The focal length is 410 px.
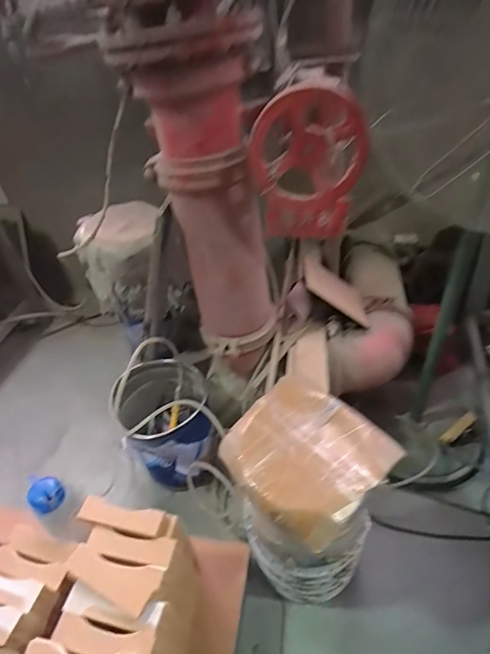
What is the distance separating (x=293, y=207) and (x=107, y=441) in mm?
1173

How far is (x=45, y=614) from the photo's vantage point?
2.615ft

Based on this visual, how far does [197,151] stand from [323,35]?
618mm

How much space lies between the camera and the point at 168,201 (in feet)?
3.42

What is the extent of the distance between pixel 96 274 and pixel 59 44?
727 mm

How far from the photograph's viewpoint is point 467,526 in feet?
3.75

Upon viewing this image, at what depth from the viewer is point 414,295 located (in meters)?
1.68

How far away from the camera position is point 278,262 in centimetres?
165.5

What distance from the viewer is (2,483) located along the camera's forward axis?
1566 millimetres

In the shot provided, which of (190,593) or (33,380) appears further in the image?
(33,380)

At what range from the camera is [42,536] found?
3.125 ft

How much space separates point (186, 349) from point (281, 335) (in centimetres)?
82.9

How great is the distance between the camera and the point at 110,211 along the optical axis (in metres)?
1.55

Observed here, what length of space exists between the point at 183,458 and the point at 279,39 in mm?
1325

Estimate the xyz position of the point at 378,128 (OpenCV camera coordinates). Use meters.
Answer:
(0.256, -0.383, 0.784)

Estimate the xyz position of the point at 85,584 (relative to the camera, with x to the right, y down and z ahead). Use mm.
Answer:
(-313, 505, 800)

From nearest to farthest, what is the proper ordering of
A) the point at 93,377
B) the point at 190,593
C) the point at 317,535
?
the point at 317,535
the point at 190,593
the point at 93,377

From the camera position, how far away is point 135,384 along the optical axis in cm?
136.0

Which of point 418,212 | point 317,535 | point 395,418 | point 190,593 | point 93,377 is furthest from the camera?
point 93,377

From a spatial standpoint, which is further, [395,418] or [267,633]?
[395,418]

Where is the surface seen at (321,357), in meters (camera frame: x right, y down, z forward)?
(0.225, 0.089, 1.189)

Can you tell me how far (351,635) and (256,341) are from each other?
77.3 cm
